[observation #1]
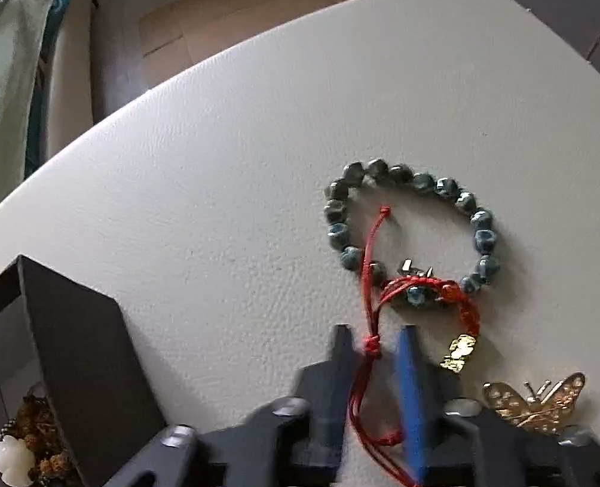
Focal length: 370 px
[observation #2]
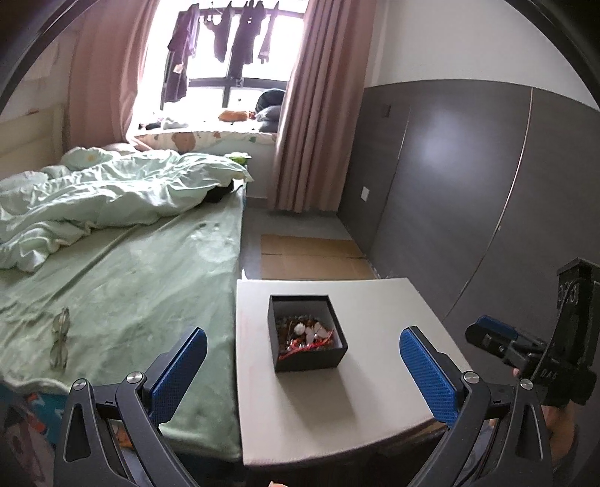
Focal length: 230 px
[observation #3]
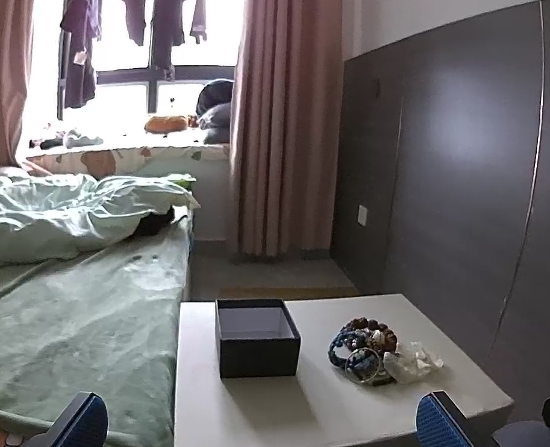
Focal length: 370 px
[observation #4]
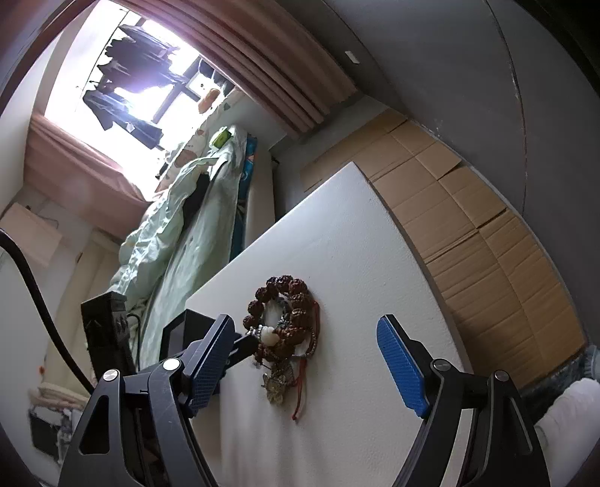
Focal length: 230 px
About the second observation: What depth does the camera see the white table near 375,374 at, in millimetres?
328
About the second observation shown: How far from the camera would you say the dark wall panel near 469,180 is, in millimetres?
661
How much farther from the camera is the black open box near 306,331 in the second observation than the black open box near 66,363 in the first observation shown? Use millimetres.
265
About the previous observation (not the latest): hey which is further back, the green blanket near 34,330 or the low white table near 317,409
green blanket
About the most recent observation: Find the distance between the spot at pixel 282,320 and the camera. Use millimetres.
222
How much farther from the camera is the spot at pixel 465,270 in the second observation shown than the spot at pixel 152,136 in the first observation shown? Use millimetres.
530
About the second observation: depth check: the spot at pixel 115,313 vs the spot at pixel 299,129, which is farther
spot at pixel 299,129
